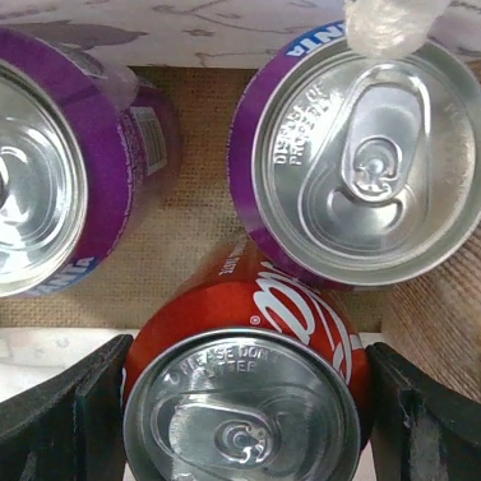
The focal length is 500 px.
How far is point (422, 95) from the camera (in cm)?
10.3
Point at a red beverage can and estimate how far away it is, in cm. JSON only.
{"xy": [246, 393], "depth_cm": 11.4}
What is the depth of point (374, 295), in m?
0.23
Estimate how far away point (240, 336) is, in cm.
11.1
